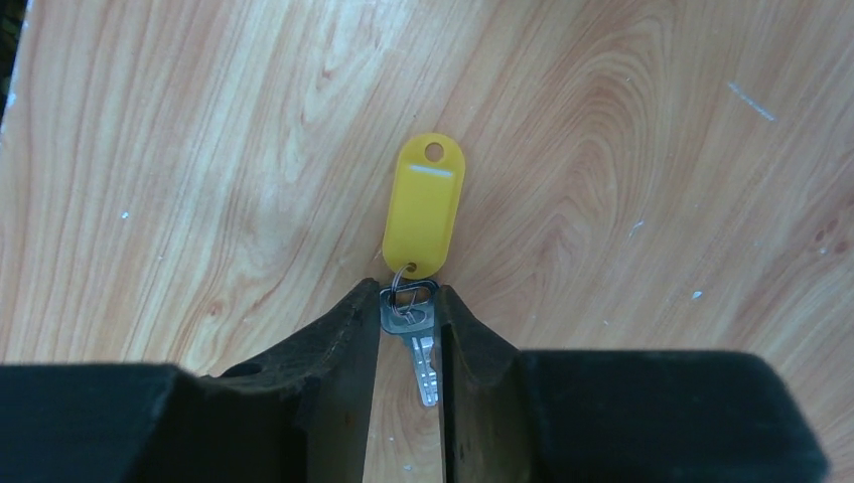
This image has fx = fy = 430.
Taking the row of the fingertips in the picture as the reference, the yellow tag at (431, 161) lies above it.
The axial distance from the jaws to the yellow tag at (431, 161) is 0.025 m.
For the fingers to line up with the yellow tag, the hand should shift 0.009 m to the right.
